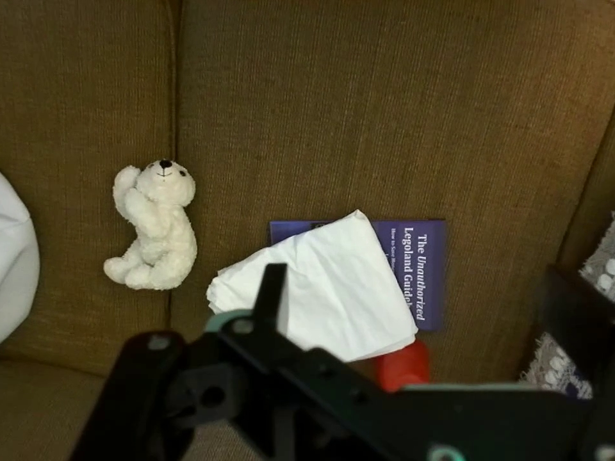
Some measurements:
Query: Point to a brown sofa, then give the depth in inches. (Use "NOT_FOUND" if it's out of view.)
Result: 391,115, 22.4 in
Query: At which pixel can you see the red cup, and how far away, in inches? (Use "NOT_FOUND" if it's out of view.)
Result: 405,367, 24.4 in
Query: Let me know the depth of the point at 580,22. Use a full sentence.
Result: Along the camera's viewing axis, the point at 580,22 is 20.6 in out.
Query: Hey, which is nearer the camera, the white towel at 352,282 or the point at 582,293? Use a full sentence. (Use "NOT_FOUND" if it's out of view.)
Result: Of the point at 582,293 and the white towel at 352,282, the one nearer the lens is the point at 582,293.
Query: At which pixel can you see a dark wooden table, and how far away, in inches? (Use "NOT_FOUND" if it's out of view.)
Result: NOT_FOUND
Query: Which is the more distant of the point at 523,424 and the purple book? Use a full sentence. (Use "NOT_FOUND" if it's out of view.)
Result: Of the point at 523,424 and the purple book, the more distant from the viewpoint is the purple book.
